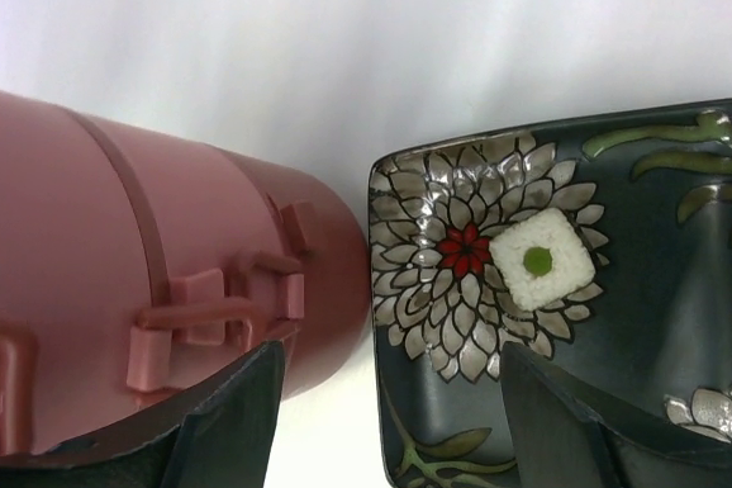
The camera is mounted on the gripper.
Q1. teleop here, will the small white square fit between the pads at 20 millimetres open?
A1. nope

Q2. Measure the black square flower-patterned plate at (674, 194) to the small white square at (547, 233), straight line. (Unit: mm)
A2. 58

